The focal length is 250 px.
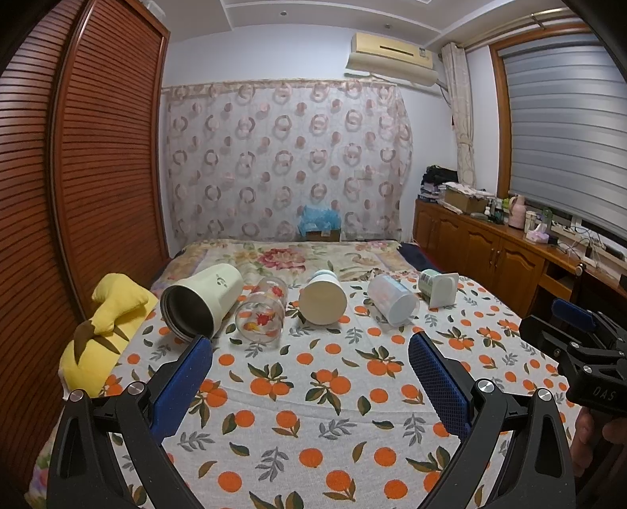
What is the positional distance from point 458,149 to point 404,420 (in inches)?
95.33

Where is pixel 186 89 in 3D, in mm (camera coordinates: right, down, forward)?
(-1168, -1556, 1668)

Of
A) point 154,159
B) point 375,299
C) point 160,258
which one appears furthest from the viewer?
point 160,258

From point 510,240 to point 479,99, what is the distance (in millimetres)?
1446

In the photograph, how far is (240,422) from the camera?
0.638 ft

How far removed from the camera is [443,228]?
6.141 ft

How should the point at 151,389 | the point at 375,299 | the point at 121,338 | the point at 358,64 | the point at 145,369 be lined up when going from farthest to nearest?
the point at 358,64 > the point at 121,338 > the point at 375,299 > the point at 145,369 > the point at 151,389

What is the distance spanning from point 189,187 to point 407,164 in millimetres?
2075

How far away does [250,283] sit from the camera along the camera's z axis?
3.469ft

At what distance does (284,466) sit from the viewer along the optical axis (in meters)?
0.152

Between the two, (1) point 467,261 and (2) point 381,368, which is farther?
(1) point 467,261

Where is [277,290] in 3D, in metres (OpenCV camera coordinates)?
(-0.052, 0.052, 0.346)

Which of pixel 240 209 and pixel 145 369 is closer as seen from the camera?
pixel 145 369

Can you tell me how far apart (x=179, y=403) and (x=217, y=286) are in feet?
0.885

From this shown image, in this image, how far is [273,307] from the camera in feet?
1.005

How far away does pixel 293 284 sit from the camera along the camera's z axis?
1069mm

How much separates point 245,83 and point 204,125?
1.734ft

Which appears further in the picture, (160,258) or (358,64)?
(358,64)

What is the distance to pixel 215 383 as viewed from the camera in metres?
0.239

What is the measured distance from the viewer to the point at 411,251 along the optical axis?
58.09 inches

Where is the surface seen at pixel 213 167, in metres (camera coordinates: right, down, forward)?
(-0.894, -0.795, 1.977)

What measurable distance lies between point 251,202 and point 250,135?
61.7 centimetres

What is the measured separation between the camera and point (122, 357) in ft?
0.803
